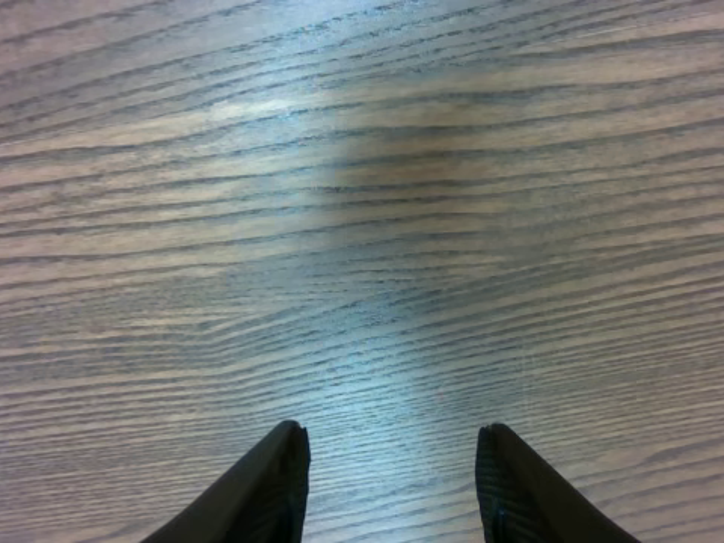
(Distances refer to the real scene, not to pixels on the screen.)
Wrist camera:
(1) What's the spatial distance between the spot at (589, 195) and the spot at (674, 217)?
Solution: Just about 3.2 centimetres.
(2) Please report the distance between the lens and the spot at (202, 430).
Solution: Somewhere near 20.3 centimetres.
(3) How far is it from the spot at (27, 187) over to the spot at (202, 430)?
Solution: ~10.9 centimetres
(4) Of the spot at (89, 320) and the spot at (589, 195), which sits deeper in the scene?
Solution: The more distant is the spot at (89, 320).
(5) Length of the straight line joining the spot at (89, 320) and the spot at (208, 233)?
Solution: Around 5.9 centimetres.
